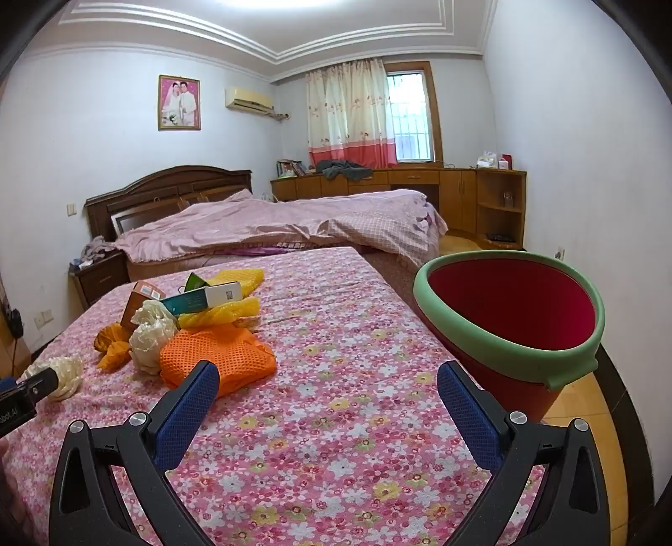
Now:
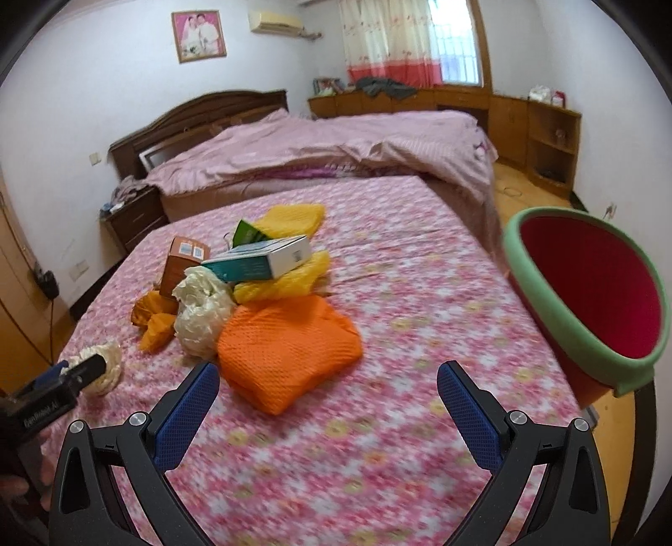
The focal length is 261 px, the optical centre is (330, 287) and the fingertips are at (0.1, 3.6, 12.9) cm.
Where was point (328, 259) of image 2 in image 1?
[259, 306]
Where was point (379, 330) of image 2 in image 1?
[292, 354]
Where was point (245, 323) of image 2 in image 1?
[184, 338]
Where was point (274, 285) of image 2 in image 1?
[208, 312]
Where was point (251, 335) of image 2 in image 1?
[187, 346]
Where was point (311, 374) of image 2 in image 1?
[230, 376]
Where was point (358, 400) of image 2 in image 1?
[267, 401]
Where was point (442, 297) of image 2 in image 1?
[350, 329]
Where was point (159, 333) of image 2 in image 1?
[117, 355]
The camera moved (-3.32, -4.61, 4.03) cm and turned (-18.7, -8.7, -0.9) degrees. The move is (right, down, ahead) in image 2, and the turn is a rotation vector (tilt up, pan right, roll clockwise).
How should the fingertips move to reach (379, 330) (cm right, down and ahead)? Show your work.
In image 1: (292, 354)
Lens distortion: small
With the camera's turn undone = (292, 354) rotated by (18.7, 8.7, 0.9) degrees = (332, 267)
Parallax in y = 267 - 330 = -63 px
Pixels from centre = 267 - 287 = -20 px
Depth = (focal length * move down - pixels from centre * move ahead) / parallax = (261 * (-4.61) - (-20) * 4.03) / (-63) = (-1203.21 - (-80.6)) / (-63) = -1122.61 / (-63) = 17.8 cm
Right of the camera = (x - centre x) * depth / focal length = (379 - 330) * 17.8 / 261 = 3.3 cm
Down from the camera = (y - centre y) * depth / focal length = (330 - 287) * 17.8 / 261 = 2.9 cm
Offset = (right, down, depth) - fingertips = (3.3, 2.9, 17.8) - (0.1, 3.6, 12.9) = (3.2, -0.7, 4.9) cm
Between the fingers? no
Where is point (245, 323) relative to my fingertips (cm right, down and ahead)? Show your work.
In image 1: (184, 338)
Lens distortion: too large to triangulate
Depth ≈ 16.2 cm
Right of the camera ≈ -5.5 cm
Down from the camera ≈ 2.3 cm
Offset = (right, down, depth) - fingertips = (-5.5, 2.3, 16.2) - (0.1, 3.6, 12.9) = (-5.6, -1.3, 3.3) cm
Between the fingers? no
